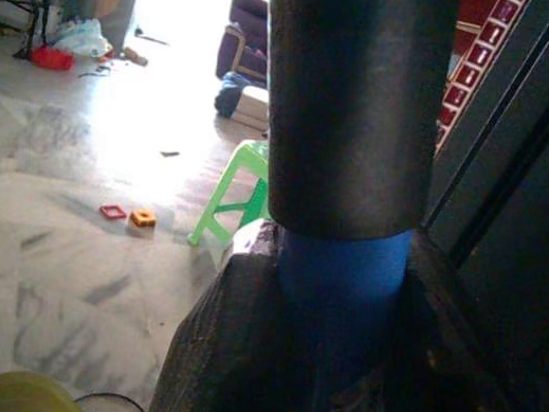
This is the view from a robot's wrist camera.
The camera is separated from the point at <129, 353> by 103.9 centimeters.
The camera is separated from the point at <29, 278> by 113.2 centimeters.
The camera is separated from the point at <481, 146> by 43.4 centimeters.
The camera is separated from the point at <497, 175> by 44.1 centimeters.
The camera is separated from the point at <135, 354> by 104.2 centimeters.
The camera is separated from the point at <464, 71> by 42.1 centimeters.
